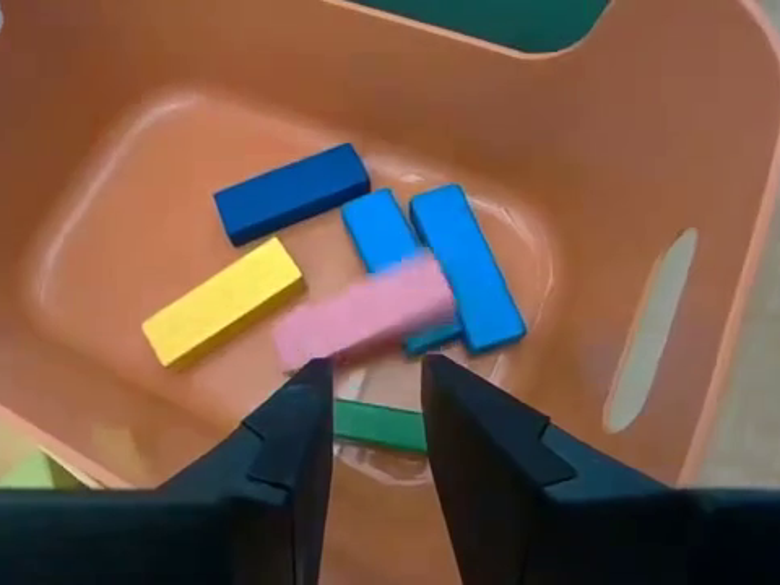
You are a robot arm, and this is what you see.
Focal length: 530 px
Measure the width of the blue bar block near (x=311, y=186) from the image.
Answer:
To fit around the blue bar block near (x=311, y=186), the fingers should spread 2.7 centimetres.
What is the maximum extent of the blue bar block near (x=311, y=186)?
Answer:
The actual length of the blue bar block near (x=311, y=186) is close to 7.1 centimetres.
